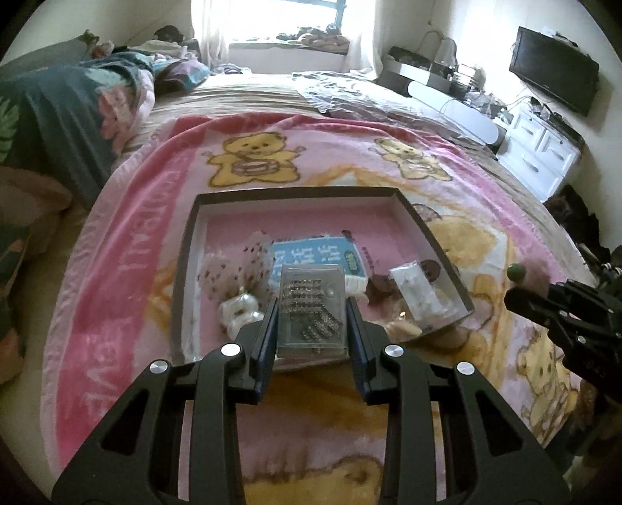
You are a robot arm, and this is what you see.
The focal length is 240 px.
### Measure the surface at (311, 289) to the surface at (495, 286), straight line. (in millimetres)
Approx. 348 millimetres.

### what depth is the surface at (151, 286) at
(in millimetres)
Approx. 237 millimetres.

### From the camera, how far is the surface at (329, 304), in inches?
Approx. 4.3 inches.

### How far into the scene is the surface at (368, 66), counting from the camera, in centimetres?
Approx. 202.4 centimetres.

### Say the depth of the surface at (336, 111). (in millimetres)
Approx. 650 millimetres.

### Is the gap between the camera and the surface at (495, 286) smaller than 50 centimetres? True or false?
True.

